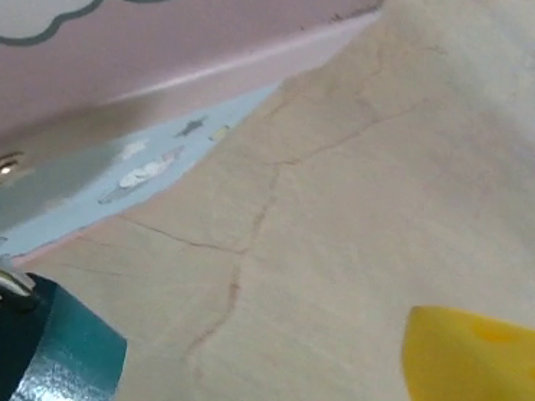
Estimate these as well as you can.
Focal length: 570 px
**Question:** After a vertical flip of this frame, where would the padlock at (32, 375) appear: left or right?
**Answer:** Left.

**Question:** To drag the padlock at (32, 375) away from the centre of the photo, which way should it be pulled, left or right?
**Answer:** Left.

